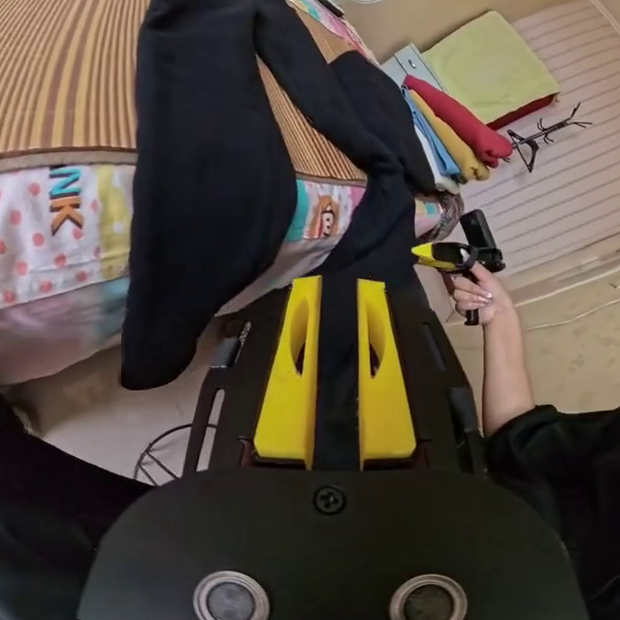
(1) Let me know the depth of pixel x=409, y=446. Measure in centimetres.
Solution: 6.2 cm
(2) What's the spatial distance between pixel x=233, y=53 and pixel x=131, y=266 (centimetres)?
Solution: 31.1 cm
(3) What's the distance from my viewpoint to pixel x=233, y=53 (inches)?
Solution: 10.4 in
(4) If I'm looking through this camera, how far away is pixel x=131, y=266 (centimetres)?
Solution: 21.9 cm
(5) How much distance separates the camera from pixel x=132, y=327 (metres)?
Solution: 0.244 m
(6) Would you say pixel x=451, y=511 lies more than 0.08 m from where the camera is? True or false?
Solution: False
